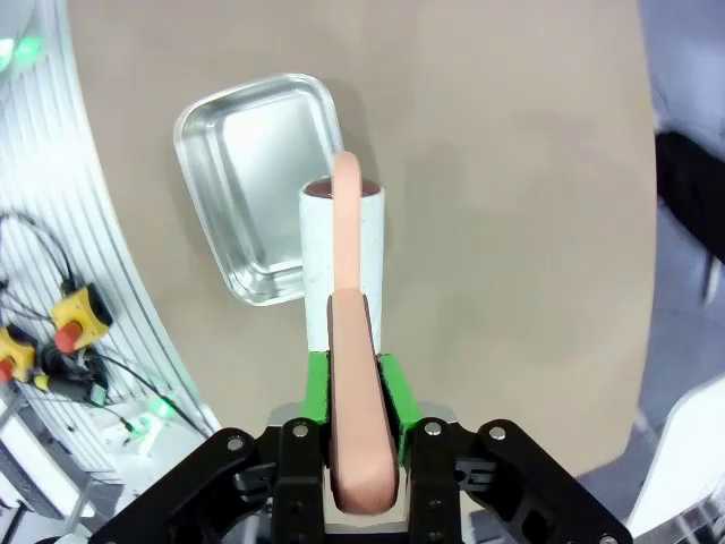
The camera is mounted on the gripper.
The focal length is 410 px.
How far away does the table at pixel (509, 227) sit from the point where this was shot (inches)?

The table at pixel (509, 227) sits about 15.9 inches away.

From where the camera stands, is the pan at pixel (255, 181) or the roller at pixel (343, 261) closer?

That's the roller.

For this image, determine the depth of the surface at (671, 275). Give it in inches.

Maybe 53.3 inches.

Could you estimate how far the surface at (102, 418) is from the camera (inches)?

It's about 25.7 inches away.

